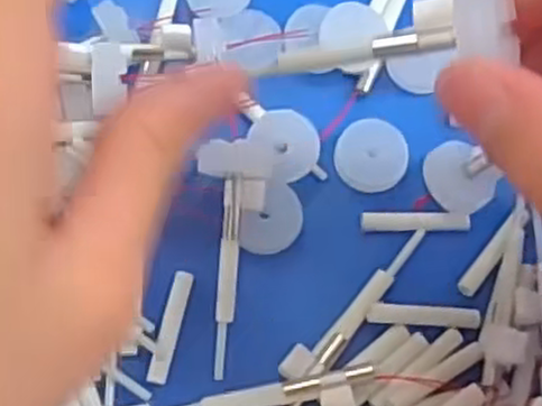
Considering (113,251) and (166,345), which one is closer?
(113,251)

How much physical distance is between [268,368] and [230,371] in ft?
0.03

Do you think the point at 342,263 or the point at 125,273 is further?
the point at 342,263

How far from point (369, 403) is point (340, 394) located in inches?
0.41

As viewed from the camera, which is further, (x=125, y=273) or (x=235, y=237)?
(x=235, y=237)

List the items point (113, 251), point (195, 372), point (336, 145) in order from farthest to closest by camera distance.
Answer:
1. point (336, 145)
2. point (195, 372)
3. point (113, 251)

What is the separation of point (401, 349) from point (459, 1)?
0.11 m

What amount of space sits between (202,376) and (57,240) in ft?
0.34

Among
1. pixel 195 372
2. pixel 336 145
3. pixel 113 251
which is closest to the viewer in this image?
pixel 113 251

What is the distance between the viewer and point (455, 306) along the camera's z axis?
0.763 feet

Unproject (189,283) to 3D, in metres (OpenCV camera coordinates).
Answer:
(-0.023, 0.022, 0.232)

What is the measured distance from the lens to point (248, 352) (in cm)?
22.8

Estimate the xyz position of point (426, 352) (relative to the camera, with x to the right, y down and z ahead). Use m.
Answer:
(0.041, 0.039, 0.227)

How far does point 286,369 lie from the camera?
22.3 centimetres

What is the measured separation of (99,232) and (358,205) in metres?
0.12

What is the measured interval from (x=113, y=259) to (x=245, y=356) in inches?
3.80

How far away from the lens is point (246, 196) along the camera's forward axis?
0.23 meters

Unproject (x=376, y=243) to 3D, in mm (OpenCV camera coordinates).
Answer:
(30, 11, 239)

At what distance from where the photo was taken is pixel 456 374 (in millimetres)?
223

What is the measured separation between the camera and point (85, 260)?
13.4 cm

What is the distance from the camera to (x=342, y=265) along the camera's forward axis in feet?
0.78

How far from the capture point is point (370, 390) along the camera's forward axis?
22.2 cm

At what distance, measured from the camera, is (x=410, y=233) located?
0.24 m
